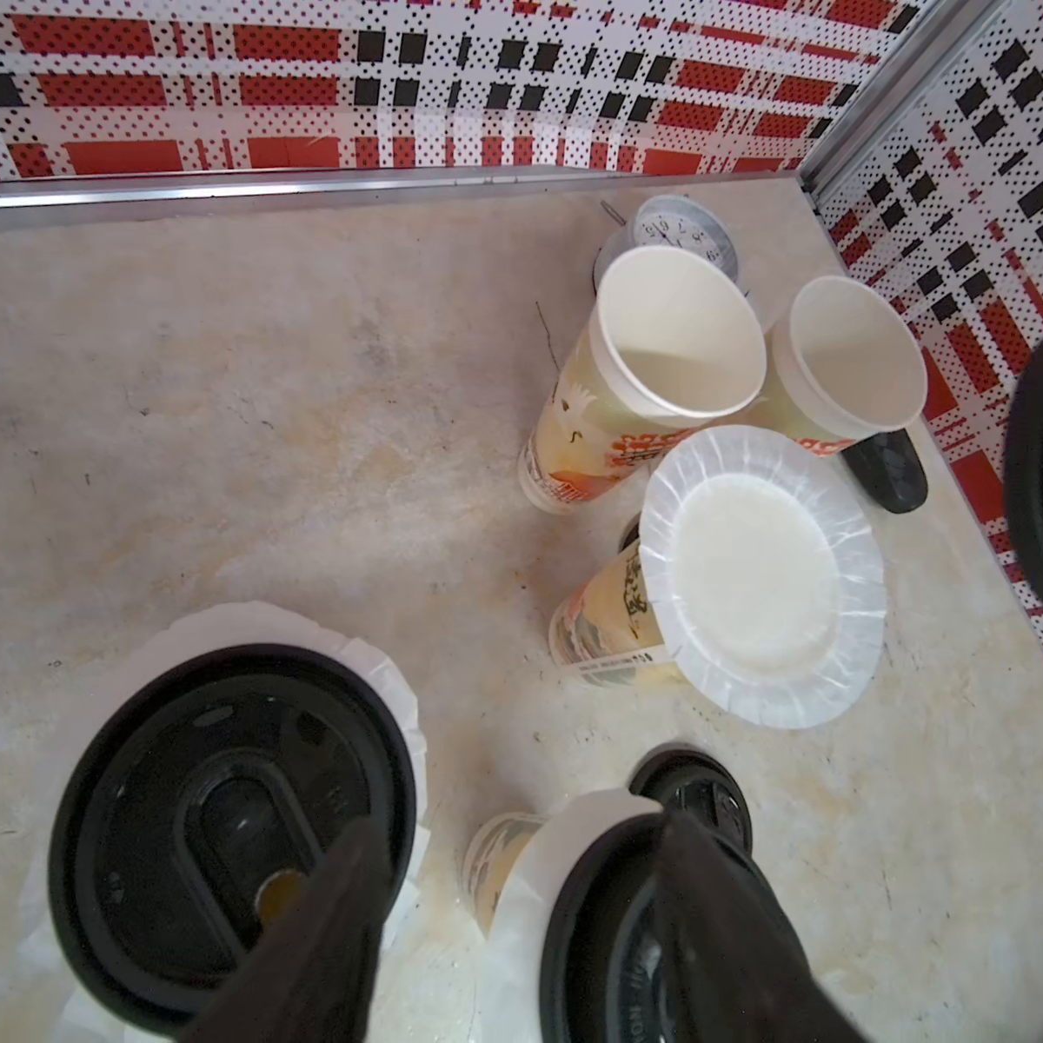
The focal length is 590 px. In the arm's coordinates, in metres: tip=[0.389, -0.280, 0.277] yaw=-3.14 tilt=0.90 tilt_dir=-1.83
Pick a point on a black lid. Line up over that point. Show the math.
Black lid: at (222, 780)
Spot straight below the gripper: (425, 813)
Gap right in the picture ≈ -0.055 m
Gap up in the picture ≈ 0.009 m
Picture right, in the arm's axes = (cos(yaw), sin(yaw)) = (cos(-3.14), sin(-3.14)) = (-1.000, -0.002)
Picture up, in the arm's axes = (-sin(yaw), cos(yaw)) = (0.002, -1.000)
Move = gap right · picture right + gap up · picture up = -0.055 · (-1.000, -0.002) + 0.009 · (0.002, -1.000) = (0.055, -0.009) m
New position = tip + move = (0.389, -0.280) + (0.055, -0.009) = (0.444, -0.289) m
Distance to move = √(0.055² + (-0.009)²) = 0.056 m
Lined up before the move (within 0.02 m)? 0.056 ≥ 0.02, so no
